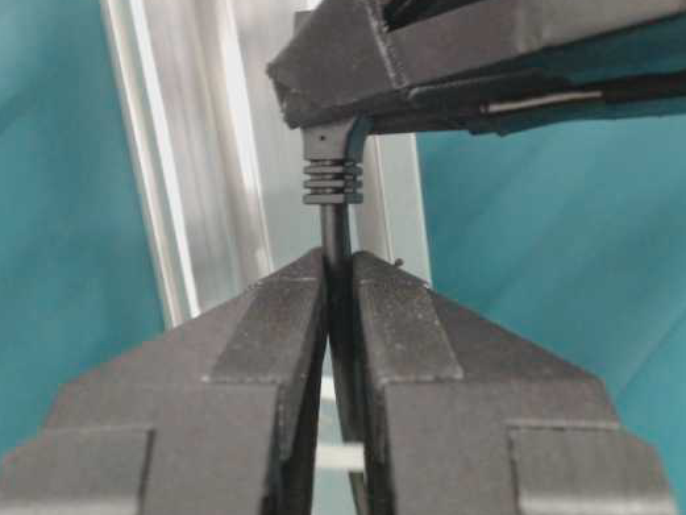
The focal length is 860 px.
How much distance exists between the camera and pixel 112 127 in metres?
0.19

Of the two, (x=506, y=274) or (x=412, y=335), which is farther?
(x=506, y=274)

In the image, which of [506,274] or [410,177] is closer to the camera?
[410,177]

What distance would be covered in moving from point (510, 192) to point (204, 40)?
0.11 metres

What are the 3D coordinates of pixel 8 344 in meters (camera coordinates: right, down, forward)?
(-0.073, 0.019, 0.187)

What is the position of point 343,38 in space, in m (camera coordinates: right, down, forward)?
(0.000, -0.035, 0.137)

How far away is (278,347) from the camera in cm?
10.1

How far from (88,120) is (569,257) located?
5.75 inches

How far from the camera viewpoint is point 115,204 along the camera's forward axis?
192mm

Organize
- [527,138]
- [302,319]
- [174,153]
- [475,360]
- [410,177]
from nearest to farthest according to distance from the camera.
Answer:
[475,360]
[302,319]
[174,153]
[410,177]
[527,138]

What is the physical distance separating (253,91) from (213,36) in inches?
0.53

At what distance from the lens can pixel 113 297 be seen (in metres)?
0.20

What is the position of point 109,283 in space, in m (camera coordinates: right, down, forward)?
(-0.053, 0.006, 0.195)

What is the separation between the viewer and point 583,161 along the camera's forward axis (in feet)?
0.83

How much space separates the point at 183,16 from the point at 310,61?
0.03 metres

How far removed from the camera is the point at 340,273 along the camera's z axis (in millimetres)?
156

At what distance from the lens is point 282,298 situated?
123mm

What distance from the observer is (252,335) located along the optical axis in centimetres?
10.5

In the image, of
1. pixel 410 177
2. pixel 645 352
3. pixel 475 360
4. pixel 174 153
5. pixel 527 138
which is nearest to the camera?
pixel 475 360

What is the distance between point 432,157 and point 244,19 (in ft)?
0.25

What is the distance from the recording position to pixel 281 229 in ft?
0.60

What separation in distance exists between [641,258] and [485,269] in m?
0.06

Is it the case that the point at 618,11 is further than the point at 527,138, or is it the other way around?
the point at 527,138
